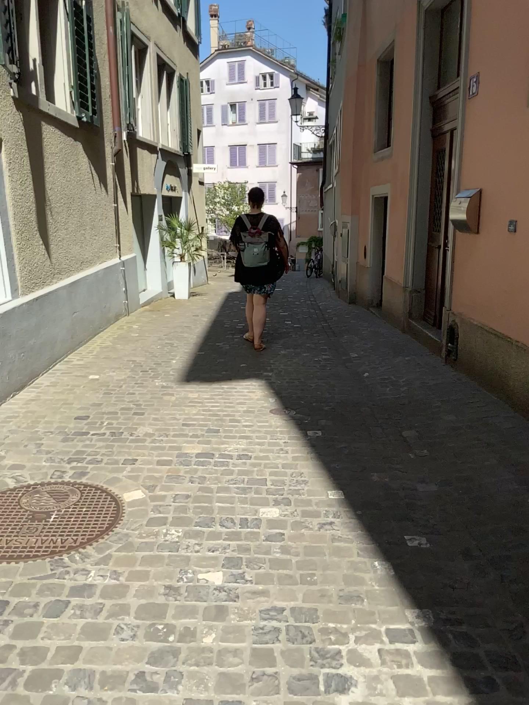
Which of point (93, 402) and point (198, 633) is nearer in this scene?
point (198, 633)

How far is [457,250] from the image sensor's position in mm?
4859

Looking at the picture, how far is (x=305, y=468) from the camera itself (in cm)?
313

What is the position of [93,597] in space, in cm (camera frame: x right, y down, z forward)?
(-59, 85, 201)

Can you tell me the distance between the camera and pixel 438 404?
414 centimetres

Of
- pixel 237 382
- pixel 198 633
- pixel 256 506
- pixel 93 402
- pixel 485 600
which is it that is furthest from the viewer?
pixel 237 382

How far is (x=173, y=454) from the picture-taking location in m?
3.28

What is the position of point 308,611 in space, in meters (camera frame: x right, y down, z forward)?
(0.14, 0.88, 1.98)

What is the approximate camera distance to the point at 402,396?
14.4 ft

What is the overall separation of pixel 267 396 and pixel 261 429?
0.71 m

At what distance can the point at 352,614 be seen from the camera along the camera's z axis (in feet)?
6.46

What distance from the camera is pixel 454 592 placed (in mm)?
2102

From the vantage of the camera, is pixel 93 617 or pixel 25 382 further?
pixel 25 382

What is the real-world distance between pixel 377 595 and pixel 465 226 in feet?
11.2

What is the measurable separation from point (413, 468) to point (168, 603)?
63.6 inches

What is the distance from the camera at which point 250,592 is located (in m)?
2.07

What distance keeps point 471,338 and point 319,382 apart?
4.07 feet

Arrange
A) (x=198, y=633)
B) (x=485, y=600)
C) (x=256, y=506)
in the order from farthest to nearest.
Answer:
(x=256, y=506)
(x=485, y=600)
(x=198, y=633)

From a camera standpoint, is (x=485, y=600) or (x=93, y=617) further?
(x=485, y=600)

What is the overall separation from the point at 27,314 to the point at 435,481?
3132 mm

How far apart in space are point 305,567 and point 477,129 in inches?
144

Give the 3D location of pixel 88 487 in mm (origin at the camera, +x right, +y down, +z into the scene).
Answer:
(-861, 665, 2850)

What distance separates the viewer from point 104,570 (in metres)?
2.17
